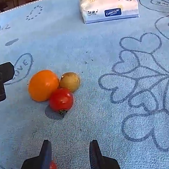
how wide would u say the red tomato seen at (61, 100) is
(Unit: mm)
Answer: Somewhere near 28 millimetres.
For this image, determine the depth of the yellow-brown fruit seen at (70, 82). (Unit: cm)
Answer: 19.7 centimetres from the camera.
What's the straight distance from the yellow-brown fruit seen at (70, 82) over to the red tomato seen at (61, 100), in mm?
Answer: approx 28 millimetres
